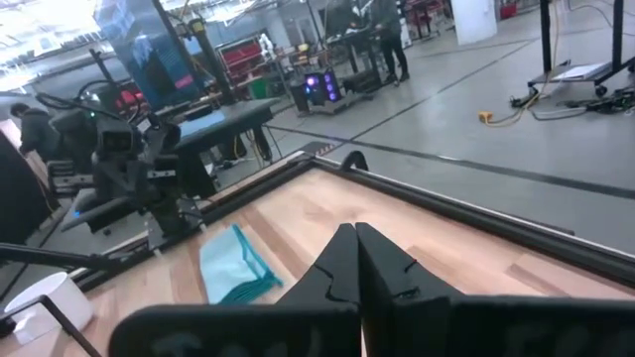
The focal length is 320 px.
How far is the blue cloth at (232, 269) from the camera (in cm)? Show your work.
Actual span ~ 9.7 cm
Opposite edges: (204, 285), (259, 254)
Apparent span = sqrt((259 - 204)**2 + (285 - 254)**2) = 63 px
Depth = focal length * actual span / apparent span = 320 * 9.7 / 63 = 49.3 cm
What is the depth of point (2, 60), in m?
3.907
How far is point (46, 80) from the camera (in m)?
4.085
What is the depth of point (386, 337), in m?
0.068
